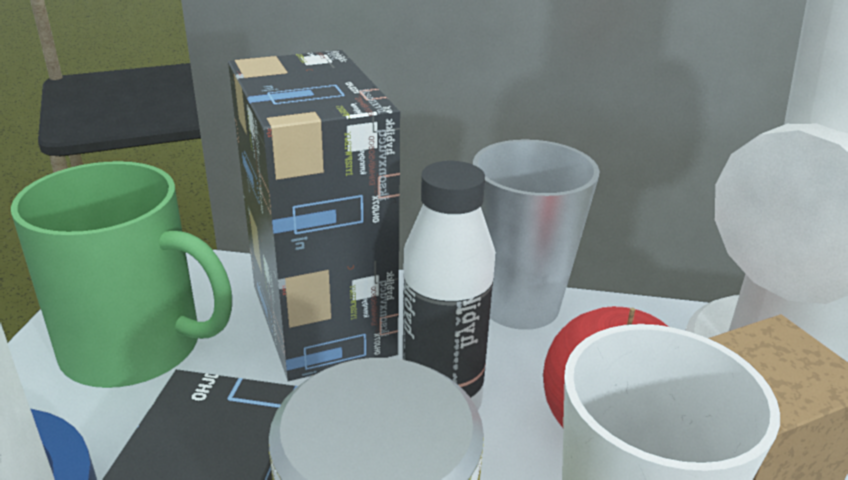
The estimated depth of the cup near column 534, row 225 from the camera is 43 centimeters.
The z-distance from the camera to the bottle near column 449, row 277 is 36 centimeters.
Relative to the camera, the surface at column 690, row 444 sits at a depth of 31 centimeters.
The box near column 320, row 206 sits 38 centimeters from the camera.
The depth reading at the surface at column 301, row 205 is 38 centimeters.
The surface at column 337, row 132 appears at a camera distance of 37 centimeters.
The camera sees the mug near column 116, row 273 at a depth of 39 centimeters.
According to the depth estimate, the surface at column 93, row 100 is 169 centimeters from the camera.
